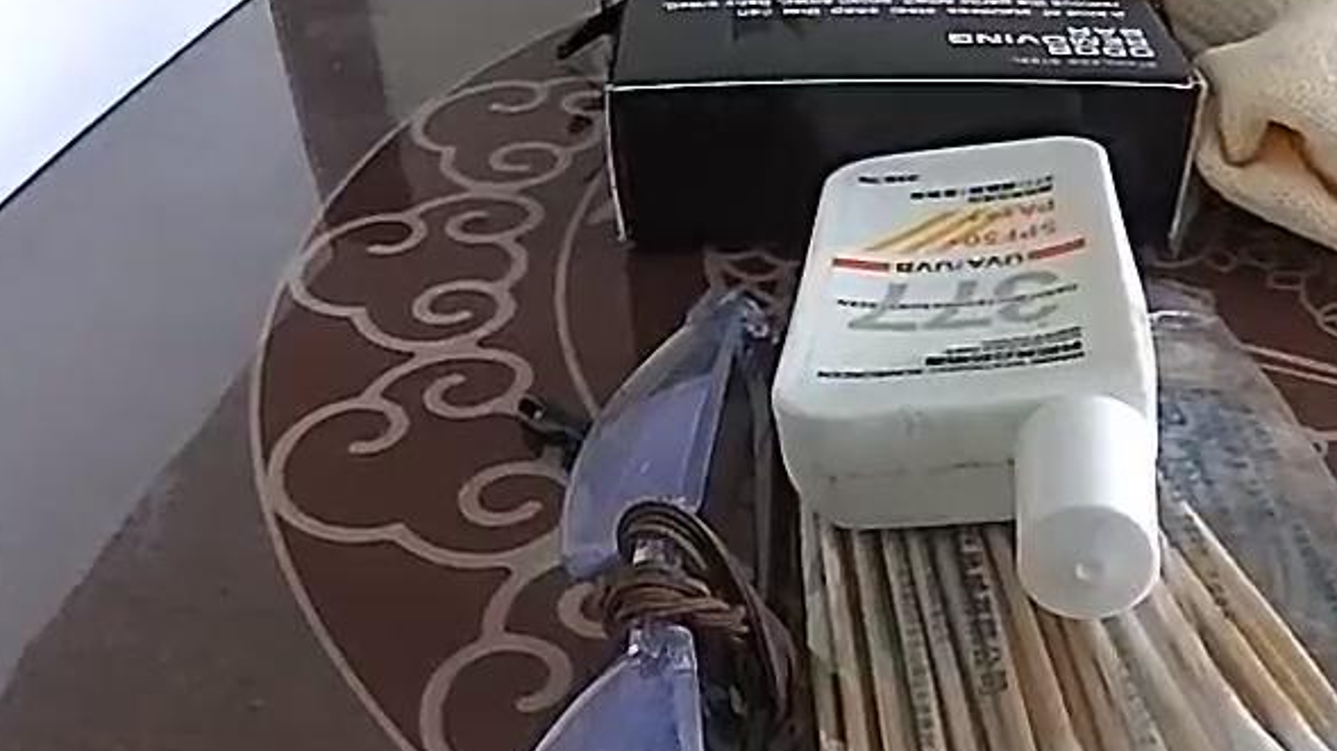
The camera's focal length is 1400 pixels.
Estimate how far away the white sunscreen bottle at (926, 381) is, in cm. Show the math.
Actual size ≈ 4.8 cm
Edge pixels: (774, 387), (1153, 373)
Size in the image = √((1153 - 774)² + (387 - 373)²) = 379 px
Distance = focal length · actual size / size in the image = 1400 · 4.8 / 379 = 17.7 cm
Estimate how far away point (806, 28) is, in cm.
23.9
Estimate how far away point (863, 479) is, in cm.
17.3
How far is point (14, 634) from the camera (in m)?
0.197
